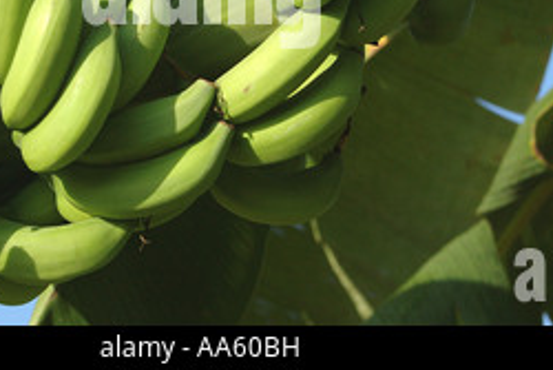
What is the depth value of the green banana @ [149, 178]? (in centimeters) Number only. 115.7
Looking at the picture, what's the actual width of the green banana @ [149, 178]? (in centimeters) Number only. 3.5
